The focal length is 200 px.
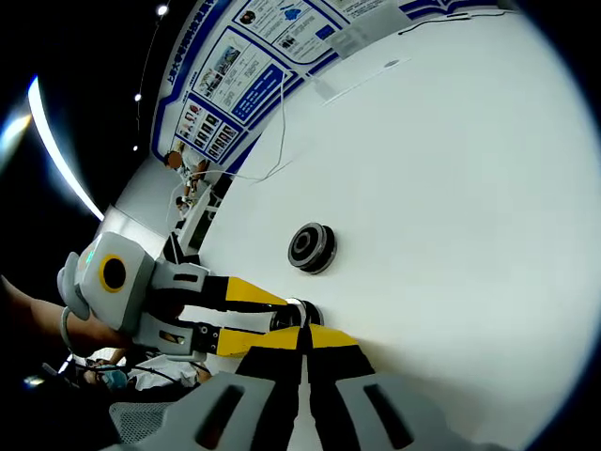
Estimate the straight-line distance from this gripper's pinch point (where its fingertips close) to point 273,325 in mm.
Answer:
33

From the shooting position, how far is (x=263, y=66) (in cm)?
159.8

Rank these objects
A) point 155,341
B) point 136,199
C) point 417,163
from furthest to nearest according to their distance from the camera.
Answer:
point 136,199, point 417,163, point 155,341

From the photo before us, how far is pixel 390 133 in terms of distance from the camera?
18.5 cm

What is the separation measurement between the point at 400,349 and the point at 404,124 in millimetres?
212

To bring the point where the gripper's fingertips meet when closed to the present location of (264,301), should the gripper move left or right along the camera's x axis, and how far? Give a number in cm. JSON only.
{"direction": "left", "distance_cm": 3.3}

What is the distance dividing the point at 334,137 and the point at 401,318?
26.8cm

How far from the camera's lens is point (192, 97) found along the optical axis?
2034 mm

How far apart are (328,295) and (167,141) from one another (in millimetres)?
4271

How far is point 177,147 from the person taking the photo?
120.32 inches

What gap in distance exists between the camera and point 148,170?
3322mm

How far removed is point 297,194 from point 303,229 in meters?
0.106

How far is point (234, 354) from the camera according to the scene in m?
0.111

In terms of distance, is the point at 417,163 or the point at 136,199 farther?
the point at 136,199

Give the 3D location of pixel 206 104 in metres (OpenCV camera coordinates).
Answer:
(-1.405, -1.833, 2.164)

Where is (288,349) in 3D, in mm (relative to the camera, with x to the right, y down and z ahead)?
(-7, 54, 81)

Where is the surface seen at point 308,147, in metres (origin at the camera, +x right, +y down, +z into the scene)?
(0.008, -0.152, 0.335)

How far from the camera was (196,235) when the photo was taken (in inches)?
82.39

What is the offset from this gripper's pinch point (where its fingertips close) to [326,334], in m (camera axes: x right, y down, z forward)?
(0.007, -0.009, -0.033)

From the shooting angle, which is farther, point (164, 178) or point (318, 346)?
point (164, 178)

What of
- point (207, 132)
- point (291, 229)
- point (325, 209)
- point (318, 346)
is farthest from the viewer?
point (207, 132)

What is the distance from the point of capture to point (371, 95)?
0.270m

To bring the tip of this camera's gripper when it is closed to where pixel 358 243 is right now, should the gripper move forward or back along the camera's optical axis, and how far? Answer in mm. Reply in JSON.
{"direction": "forward", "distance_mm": 26}

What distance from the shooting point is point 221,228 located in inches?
20.36

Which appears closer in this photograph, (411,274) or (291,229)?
(411,274)

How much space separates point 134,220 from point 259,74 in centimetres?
378.6

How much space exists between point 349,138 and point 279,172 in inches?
6.91
